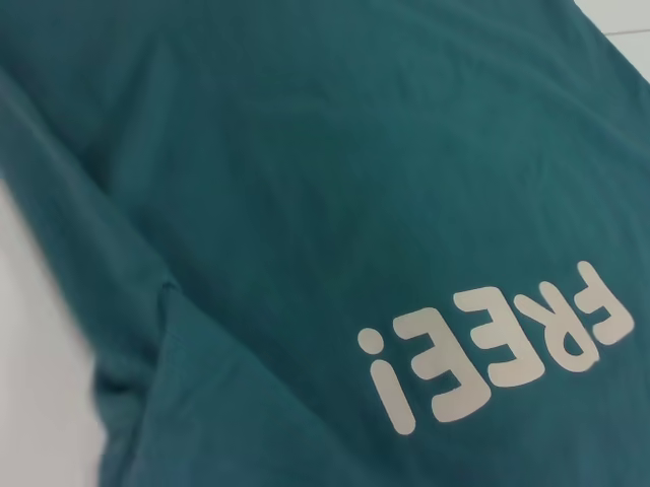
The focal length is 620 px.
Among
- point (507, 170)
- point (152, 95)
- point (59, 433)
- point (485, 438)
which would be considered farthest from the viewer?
point (507, 170)

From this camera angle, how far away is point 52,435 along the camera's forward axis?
23.2 cm

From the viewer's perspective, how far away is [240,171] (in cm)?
32.2

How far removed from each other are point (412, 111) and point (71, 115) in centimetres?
20.2

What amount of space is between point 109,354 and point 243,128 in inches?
5.80

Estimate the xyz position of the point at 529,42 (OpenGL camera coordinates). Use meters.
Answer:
(0.162, 0.159, -0.481)

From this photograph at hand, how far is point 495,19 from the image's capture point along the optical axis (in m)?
0.48

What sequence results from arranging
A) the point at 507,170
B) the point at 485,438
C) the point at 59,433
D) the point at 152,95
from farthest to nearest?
the point at 507,170, the point at 152,95, the point at 485,438, the point at 59,433

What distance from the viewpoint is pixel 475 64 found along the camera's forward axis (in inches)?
17.46

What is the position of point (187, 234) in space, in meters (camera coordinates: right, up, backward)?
(-0.061, 0.006, -0.290)

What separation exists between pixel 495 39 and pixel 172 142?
277 mm

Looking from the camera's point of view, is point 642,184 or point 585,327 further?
point 642,184

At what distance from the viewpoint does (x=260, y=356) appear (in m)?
0.27

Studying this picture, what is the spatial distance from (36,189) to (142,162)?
5.0 centimetres

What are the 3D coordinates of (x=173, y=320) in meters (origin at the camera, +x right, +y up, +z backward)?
(-0.062, -0.031, -0.263)

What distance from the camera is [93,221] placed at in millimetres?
277

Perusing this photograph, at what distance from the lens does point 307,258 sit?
30.6 cm

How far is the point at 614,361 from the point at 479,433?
10.2 cm

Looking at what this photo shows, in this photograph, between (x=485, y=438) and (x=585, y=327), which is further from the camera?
(x=585, y=327)

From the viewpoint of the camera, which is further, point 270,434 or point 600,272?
point 600,272

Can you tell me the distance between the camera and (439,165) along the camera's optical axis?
37.4 centimetres

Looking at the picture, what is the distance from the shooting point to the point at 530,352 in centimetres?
32.0

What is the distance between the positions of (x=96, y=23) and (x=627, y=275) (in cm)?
34.0
